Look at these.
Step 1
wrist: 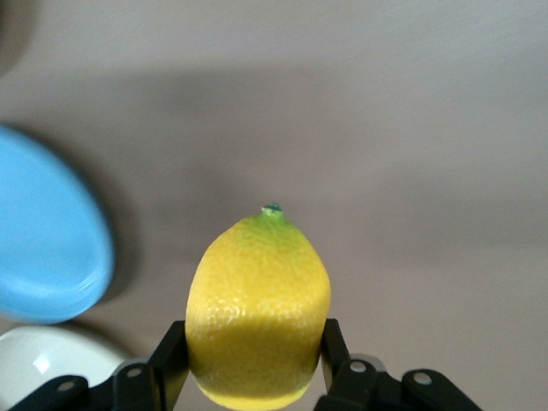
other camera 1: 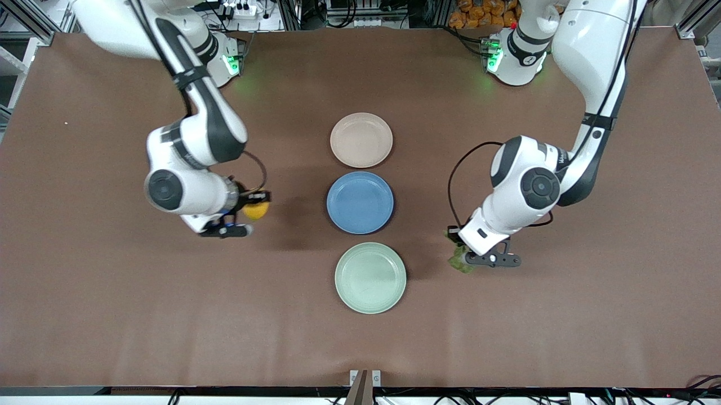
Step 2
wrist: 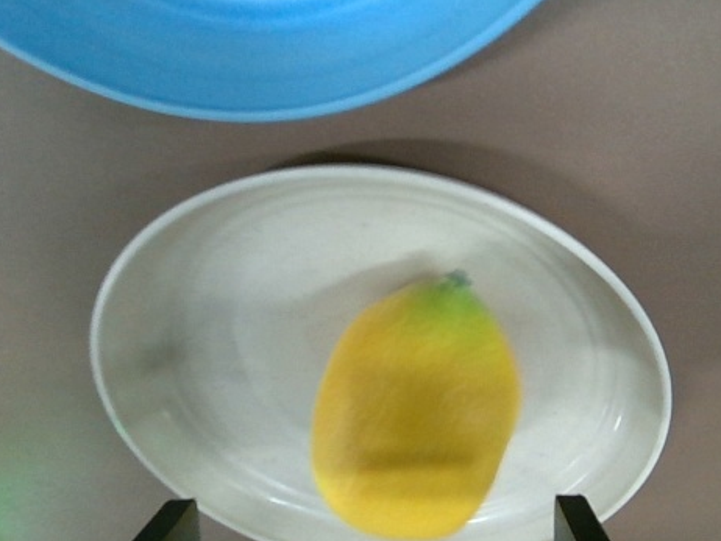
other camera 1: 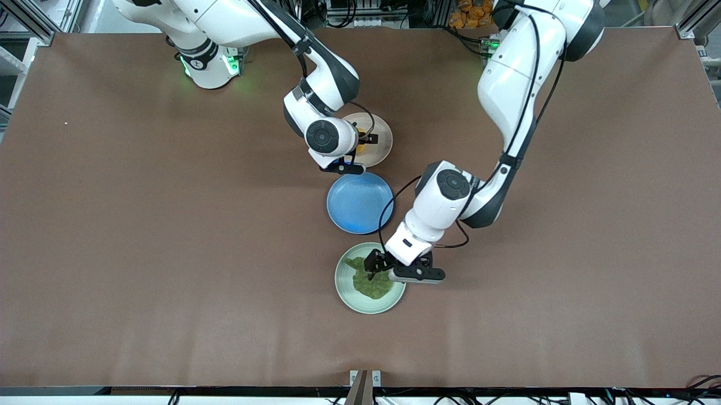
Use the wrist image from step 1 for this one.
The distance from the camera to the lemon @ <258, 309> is 0.117 m.
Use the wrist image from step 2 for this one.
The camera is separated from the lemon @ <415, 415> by 0.170 m.
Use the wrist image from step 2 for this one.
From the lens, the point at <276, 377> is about 0.229 m away.
